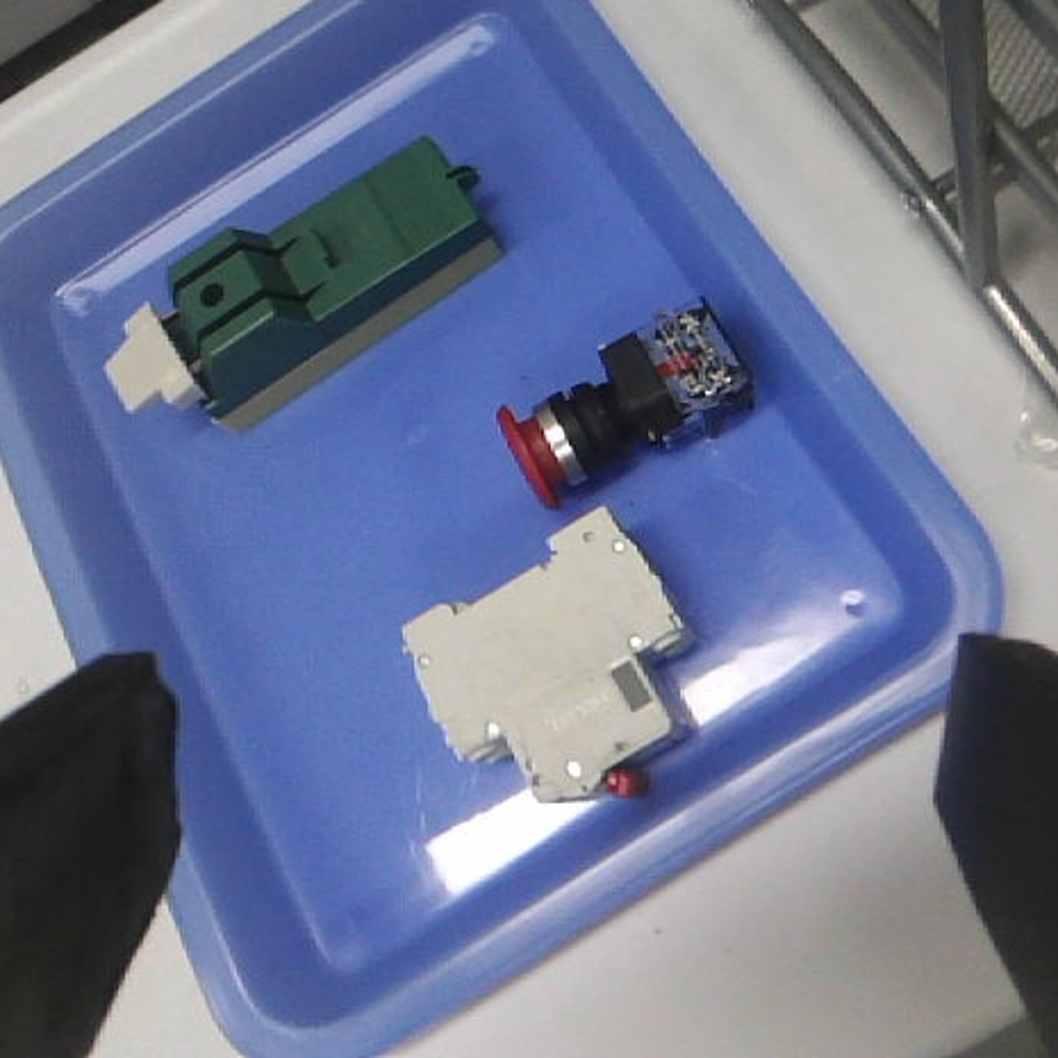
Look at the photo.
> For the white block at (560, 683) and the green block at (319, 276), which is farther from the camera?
The green block
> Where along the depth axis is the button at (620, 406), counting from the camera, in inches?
About 13 in
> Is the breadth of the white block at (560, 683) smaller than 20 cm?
Yes
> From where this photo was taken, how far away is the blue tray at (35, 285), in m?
About 0.42 m
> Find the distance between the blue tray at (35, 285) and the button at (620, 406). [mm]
About 235 mm
